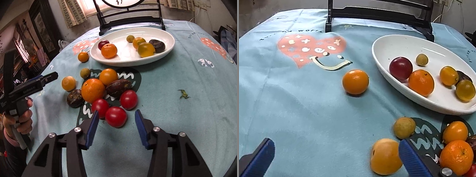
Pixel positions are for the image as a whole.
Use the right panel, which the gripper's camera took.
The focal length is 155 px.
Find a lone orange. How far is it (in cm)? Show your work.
Pixel: (355, 81)
Opposite edges: (342, 84), (369, 80)
Apparent size = √((369 − 342)² + (84 − 80)²) = 27 px
Actual size ≈ 3.9 cm
Distance from the camera = focal length × actual size ÷ apparent size = 155 × 3.9 ÷ 27 = 22.4 cm
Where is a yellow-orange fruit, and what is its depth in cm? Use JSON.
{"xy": [385, 157], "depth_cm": 13.1}
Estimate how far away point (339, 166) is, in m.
0.15
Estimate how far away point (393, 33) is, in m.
0.42
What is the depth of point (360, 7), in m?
0.44
